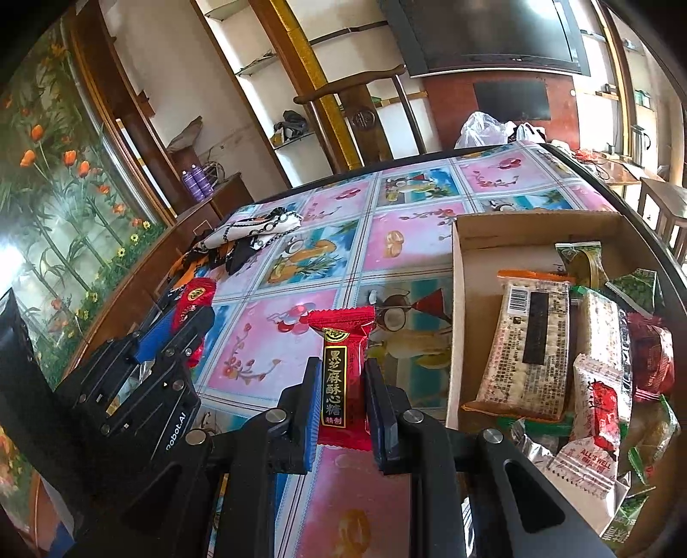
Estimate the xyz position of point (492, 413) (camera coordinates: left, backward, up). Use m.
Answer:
(-0.089, -0.123, -0.068)

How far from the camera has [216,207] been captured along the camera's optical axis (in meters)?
1.35

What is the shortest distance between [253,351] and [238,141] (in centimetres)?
166.7

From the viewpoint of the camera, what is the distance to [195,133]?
1.26 metres

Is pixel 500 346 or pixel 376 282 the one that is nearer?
pixel 500 346

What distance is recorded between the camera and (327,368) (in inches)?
4.53

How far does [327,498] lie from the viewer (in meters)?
0.14

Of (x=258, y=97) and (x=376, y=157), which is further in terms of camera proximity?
(x=258, y=97)

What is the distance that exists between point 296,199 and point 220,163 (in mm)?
1399

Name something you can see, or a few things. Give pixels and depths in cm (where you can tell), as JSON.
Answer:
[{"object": "barcode", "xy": [517, 302], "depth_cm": 15.7}, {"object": "dark red sweet", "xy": [651, 351]}, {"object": "flowered tablecloth", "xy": [318, 222], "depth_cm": 41.8}, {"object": "crumpled patterned scarf", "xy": [253, 232], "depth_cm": 40.8}]

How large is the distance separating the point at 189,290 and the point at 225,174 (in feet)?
5.84

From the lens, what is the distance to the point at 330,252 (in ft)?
1.11

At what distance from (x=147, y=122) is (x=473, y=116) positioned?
72.08 inches

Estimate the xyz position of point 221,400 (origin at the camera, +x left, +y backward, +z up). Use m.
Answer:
(0.115, -0.227, -0.102)

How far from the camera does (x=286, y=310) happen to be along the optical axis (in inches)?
11.20

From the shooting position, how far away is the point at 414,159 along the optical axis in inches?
19.14

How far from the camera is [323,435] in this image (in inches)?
4.11

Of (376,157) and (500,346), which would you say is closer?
(500,346)
